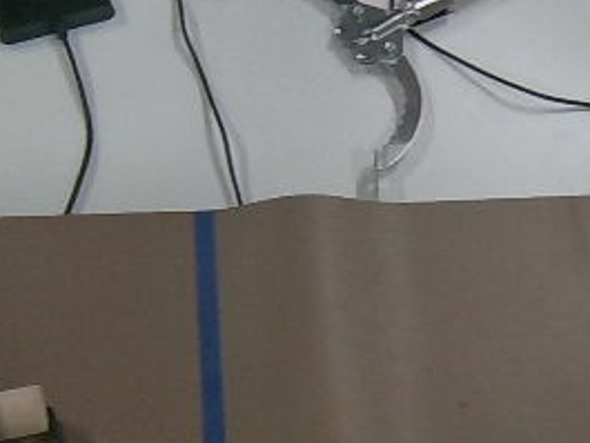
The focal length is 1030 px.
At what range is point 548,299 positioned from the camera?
526 millimetres

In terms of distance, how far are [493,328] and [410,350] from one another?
4.5 centimetres

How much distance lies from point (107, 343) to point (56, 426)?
46 millimetres

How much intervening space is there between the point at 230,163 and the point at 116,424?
24.0 cm

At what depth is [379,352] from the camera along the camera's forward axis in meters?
0.507

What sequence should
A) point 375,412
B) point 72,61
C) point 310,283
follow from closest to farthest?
point 375,412
point 310,283
point 72,61

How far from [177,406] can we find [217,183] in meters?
0.216

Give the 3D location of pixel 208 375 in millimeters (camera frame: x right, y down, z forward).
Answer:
(-41, 73, 499)

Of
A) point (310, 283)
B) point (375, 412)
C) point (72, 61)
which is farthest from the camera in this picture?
point (72, 61)

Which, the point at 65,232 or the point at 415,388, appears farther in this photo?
the point at 65,232

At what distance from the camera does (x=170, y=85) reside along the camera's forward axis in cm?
71.2

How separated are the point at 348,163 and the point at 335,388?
22.6 cm

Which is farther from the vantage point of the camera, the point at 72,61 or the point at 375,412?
the point at 72,61

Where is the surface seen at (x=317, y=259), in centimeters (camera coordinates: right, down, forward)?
(1.1, 1.9, 53.0)

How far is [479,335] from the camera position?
0.514 metres

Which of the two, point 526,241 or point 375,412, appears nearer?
point 375,412

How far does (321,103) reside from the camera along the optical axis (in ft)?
2.335

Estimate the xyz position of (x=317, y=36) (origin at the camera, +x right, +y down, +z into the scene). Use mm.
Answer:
(17, -126, 739)

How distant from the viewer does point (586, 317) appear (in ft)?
1.710

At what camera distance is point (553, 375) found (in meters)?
0.505

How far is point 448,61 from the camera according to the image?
0.736 metres

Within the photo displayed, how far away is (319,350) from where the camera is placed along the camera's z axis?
506 millimetres

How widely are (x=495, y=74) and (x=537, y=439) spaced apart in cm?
32.4
